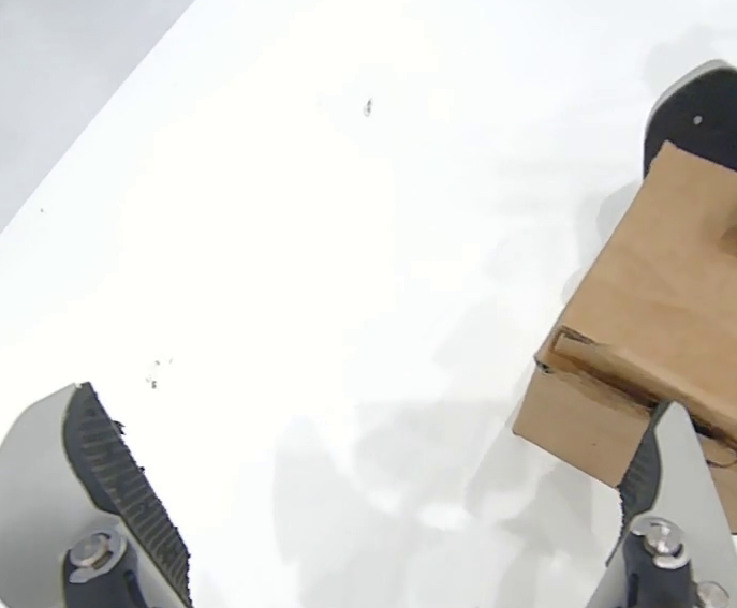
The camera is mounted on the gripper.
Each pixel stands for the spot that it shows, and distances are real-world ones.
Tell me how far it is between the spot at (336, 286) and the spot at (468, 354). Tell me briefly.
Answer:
About 7 centimeters, straight-line.
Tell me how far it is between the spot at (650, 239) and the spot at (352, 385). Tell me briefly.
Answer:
About 13 centimeters, straight-line.
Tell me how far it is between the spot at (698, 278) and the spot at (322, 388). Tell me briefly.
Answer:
About 15 centimeters, straight-line.
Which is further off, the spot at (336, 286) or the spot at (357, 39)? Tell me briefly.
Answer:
the spot at (357, 39)
